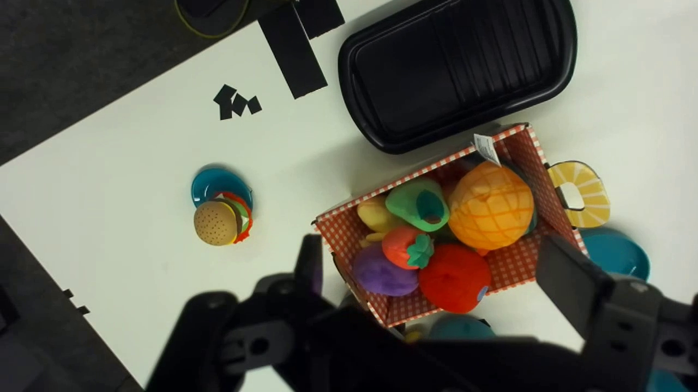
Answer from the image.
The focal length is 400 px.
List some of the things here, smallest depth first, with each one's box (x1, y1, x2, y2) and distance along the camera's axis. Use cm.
- yellow plush toy: [448, 162, 534, 250], 39.5 cm
- green plush toy: [386, 178, 449, 232], 42.6 cm
- red plush toy: [382, 225, 434, 270], 43.2 cm
- red plush toy: [419, 243, 491, 314], 43.6 cm
- purple plush toy: [352, 243, 419, 296], 47.0 cm
- black plastic tray: [339, 0, 577, 154], 47.9 cm
- black tape strip: [258, 3, 327, 99], 50.0 cm
- yellow plush toy: [357, 195, 405, 248], 50.4 cm
- red checkered box: [314, 124, 587, 327], 52.2 cm
- blue plastic bowl: [581, 228, 650, 281], 52.2 cm
- black tape strip: [247, 96, 262, 114], 54.7 cm
- black tape strip: [213, 84, 237, 104], 54.7 cm
- black tape strip: [231, 94, 248, 116], 55.0 cm
- black tape strip: [219, 100, 232, 120], 55.7 cm
- blue plastic bowl: [191, 168, 254, 210], 60.1 cm

